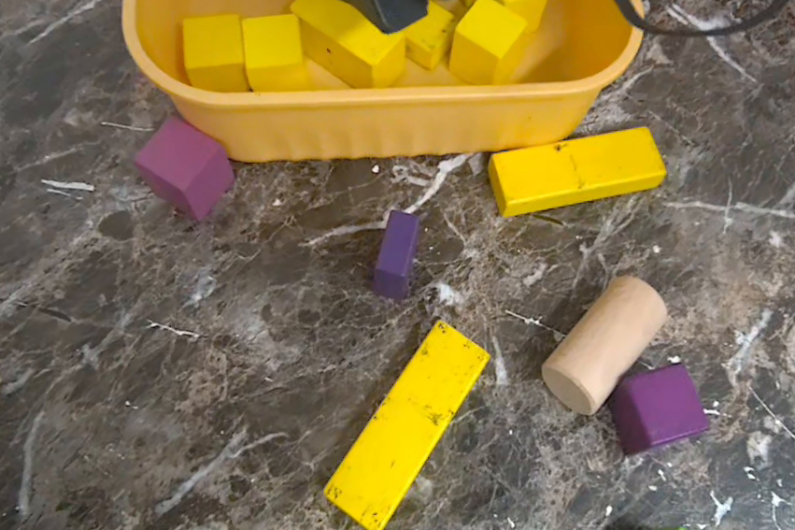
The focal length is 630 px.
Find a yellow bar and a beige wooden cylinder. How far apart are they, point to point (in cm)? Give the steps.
Yellow bar: pixel (368, 487), depth ≈ 26.7 cm
Beige wooden cylinder: pixel (611, 336), depth ≈ 28.2 cm
Gap across the image ≈ 12.2 cm
Depth gap = 28.2 − 26.7 = 1.5 cm
Total distance = √(gap across the image² + depth gap²) = √(12.2² + 1.5²) = 12.3 cm
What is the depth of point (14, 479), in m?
0.271
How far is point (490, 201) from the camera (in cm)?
33.9
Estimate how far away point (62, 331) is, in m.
0.296
